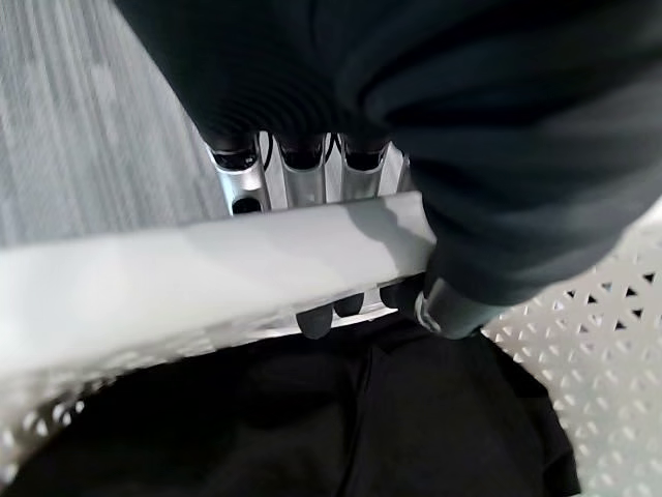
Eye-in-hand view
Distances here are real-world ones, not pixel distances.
Work out how far the point at x=94, y=278 is from the point at x=199, y=340. approx. 27 millimeters
How far does the camera sit from the point at x=588, y=62? approx. 38 millimeters
How far is the point at x=417, y=228 located from the point at x=117, y=338? approx. 75 millimeters
The point at x=417, y=228 farther than the point at x=94, y=278 by? approx. 25 millimeters
How far does the point at x=184, y=88 lie from the point of view of this shot? approx. 67 millimeters
Guess how far the point at x=117, y=338 is from the lens. approx. 66 millimeters
